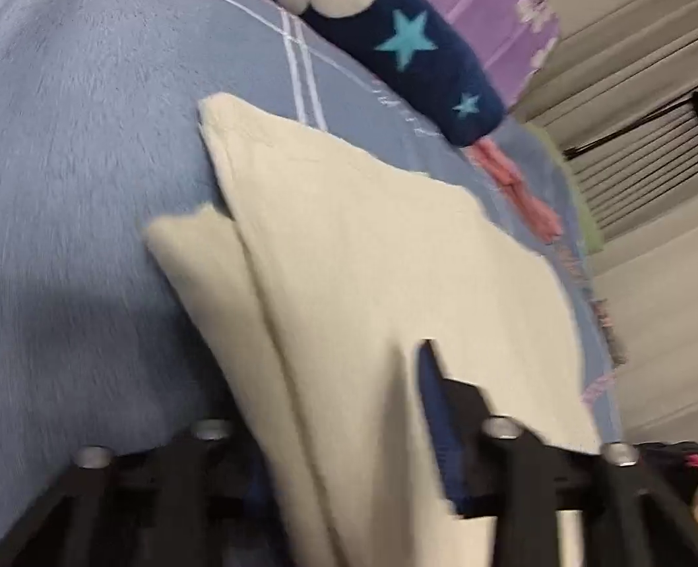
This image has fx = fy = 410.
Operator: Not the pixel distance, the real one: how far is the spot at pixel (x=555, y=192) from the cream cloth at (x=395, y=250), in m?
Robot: Around 1.007 meters
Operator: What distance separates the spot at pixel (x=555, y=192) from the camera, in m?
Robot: Around 0.988 meters
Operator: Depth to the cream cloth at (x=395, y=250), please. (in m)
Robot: Around 0.171 meters
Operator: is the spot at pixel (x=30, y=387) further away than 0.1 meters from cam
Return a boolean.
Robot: False
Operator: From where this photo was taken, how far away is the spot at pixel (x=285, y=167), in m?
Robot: Around 0.139 meters
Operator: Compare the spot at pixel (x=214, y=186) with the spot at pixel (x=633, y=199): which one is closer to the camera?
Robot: The spot at pixel (x=214, y=186)
